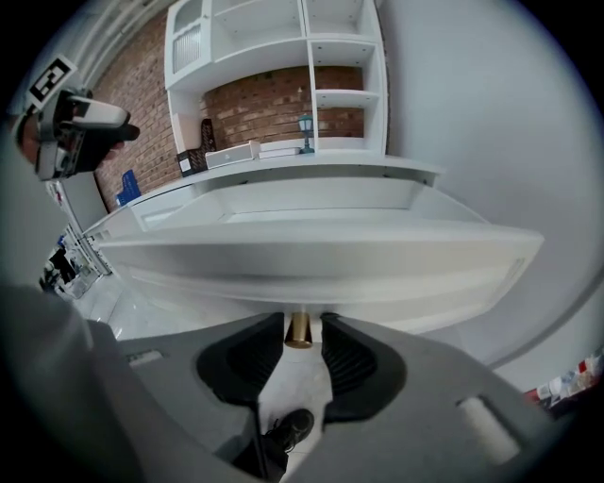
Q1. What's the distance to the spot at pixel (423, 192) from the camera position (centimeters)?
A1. Around 26.5 centimeters.

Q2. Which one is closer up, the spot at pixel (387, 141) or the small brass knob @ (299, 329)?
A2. The small brass knob @ (299, 329) is nearer the lens.

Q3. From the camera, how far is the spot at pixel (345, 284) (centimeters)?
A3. It's 8.3 centimeters away.

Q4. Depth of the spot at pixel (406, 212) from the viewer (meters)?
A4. Depth: 0.307 meters.

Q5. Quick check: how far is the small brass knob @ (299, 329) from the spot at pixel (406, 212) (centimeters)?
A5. Just about 36.1 centimeters.

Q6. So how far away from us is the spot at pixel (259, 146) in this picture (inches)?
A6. Its depth is about 24.3 inches.

